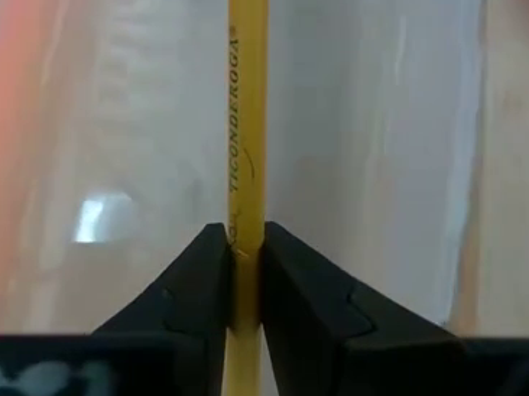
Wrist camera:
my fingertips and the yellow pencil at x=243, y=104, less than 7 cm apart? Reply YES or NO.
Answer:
YES
